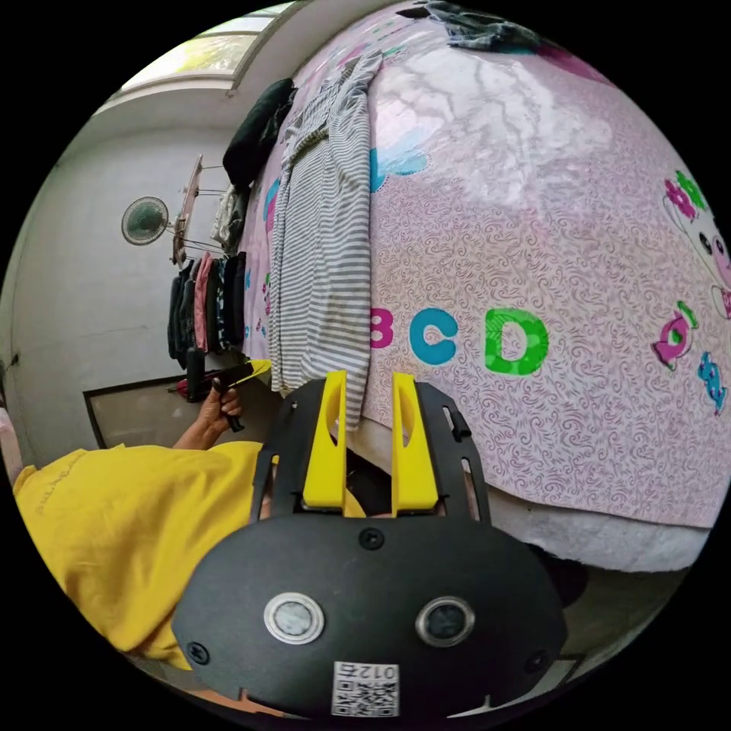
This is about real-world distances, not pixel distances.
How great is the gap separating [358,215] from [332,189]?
9.4 centimetres

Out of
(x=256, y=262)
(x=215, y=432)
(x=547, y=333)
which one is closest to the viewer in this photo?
(x=547, y=333)

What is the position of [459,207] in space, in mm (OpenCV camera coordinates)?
(70, -125, 125)

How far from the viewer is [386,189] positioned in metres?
0.171

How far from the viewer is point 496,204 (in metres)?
0.104

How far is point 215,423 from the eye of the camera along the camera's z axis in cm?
40.0

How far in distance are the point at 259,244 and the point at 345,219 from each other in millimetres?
513

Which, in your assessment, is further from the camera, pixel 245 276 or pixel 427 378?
pixel 245 276

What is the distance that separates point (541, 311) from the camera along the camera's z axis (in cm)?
9.6

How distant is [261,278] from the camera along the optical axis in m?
0.522

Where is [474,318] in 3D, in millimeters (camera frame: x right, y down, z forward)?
(72, -36, 130)

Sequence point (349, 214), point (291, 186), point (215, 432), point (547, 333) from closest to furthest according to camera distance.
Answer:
point (547, 333), point (349, 214), point (291, 186), point (215, 432)

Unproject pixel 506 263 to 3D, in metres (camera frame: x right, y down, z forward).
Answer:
(0.089, -0.068, 0.108)

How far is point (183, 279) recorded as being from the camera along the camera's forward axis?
1.875ft

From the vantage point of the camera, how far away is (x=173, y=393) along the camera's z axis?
151.6 centimetres

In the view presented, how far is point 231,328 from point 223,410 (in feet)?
1.471

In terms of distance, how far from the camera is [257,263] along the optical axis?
0.558m

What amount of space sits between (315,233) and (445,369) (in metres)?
0.266

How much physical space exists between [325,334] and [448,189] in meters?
0.190

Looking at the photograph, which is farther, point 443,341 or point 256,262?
point 256,262

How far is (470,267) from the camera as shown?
0.419 feet

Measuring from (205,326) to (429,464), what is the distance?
2.870ft

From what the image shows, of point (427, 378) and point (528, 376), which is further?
point (427, 378)
